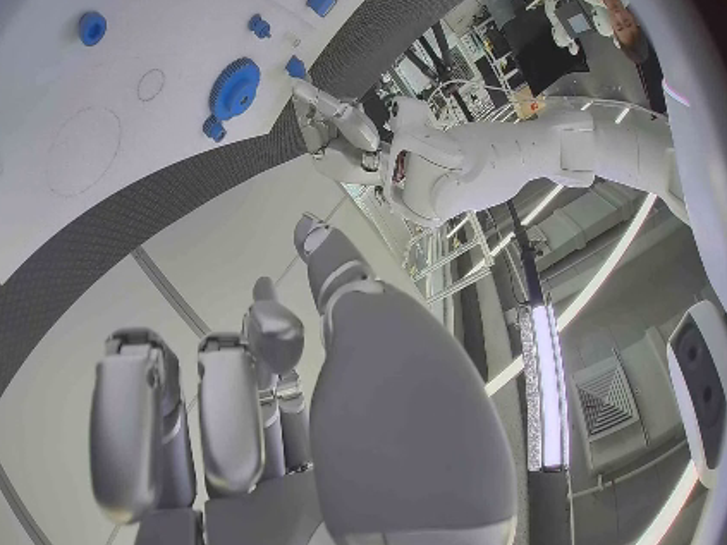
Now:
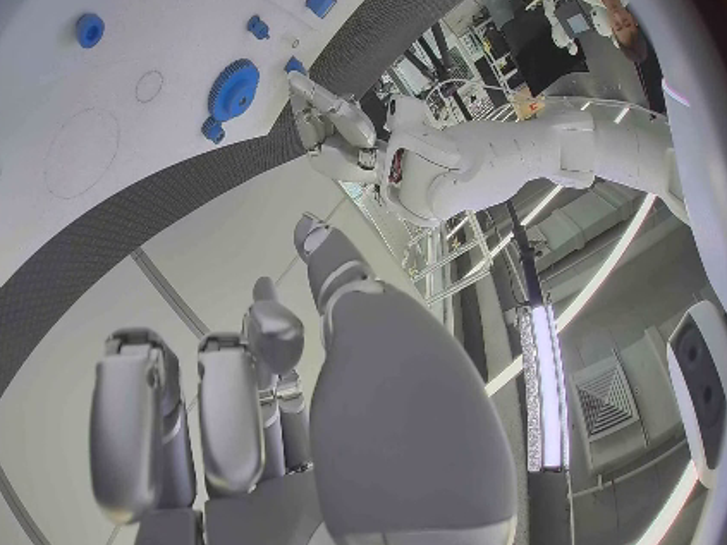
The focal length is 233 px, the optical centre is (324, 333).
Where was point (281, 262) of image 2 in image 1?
[281, 262]
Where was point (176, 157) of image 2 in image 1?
[177, 155]
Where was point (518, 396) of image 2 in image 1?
[518, 395]
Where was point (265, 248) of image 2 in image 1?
[265, 247]
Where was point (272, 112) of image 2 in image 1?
[273, 112]
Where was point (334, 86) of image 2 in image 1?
[335, 88]
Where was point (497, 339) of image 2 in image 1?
[497, 339]
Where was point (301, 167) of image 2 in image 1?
[301, 166]
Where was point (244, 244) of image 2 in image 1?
[245, 244]
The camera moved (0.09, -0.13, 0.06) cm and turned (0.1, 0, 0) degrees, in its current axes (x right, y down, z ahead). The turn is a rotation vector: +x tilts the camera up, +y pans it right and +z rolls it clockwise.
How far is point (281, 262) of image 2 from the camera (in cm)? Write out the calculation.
Same point in image 1: (281, 262)
Lens distortion: too large to triangulate
Depth ≈ 108.8 cm
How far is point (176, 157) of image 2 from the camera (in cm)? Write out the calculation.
Same point in image 1: (177, 155)
Lens distortion: too large to triangulate
Depth ≈ 20.1 cm
